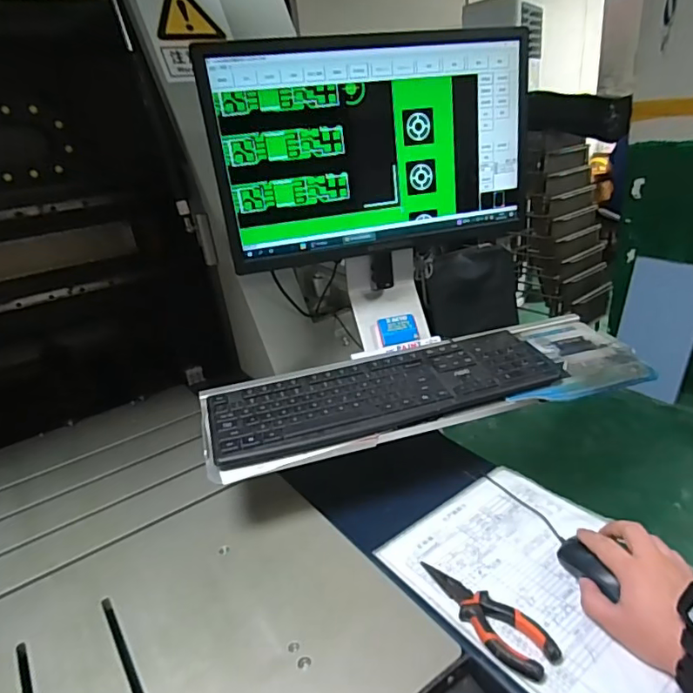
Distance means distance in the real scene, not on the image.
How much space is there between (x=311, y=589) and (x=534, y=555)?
241 mm

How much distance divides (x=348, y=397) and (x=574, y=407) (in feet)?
6.192

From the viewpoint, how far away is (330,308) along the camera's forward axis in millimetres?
1020

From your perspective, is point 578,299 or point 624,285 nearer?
point 624,285

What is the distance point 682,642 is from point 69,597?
590 mm

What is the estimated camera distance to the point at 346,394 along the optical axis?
657mm

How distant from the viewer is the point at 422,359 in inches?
28.33

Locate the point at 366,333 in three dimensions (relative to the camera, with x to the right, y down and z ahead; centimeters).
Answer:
(3.2, -1.8, 80.8)

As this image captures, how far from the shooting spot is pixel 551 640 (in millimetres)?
435

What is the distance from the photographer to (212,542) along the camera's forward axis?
0.609 meters

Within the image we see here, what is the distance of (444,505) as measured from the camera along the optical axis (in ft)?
2.061

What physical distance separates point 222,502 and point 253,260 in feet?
1.047

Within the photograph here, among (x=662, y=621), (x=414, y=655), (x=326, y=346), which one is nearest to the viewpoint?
(x=662, y=621)

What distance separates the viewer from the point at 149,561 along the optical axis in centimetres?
59.6

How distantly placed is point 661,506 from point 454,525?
149.7cm

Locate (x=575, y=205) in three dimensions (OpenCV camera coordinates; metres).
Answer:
(1.142, -0.698, 2.552)

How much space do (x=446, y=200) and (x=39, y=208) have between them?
84.3 centimetres

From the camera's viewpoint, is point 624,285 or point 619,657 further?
point 624,285

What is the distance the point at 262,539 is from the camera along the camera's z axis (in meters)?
0.607

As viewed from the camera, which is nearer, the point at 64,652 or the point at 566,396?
the point at 64,652

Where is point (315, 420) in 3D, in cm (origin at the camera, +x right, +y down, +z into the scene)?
(-3.5, 8.9, 61.6)

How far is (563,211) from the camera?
2492mm

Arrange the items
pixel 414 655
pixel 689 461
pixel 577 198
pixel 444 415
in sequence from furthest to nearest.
1. pixel 577 198
2. pixel 689 461
3. pixel 444 415
4. pixel 414 655
